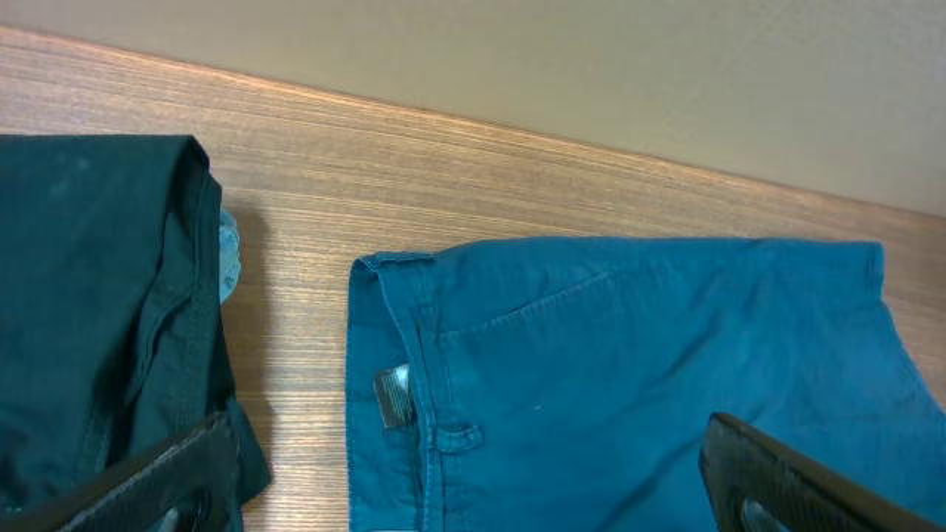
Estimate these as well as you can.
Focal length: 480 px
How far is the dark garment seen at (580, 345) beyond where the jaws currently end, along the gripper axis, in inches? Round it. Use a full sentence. Along the tool axis, the dark garment seen at (580, 345) sits beyond the tool tip by 8 inches.
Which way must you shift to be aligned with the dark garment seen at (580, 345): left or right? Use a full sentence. To center on the dark garment seen at (580, 345), the arm must translate right.
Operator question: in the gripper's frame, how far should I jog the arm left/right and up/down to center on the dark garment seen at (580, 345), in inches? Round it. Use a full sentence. The in-plane displacement from the gripper axis to the dark garment seen at (580, 345) amounts to 3 inches to the right and 5 inches down.
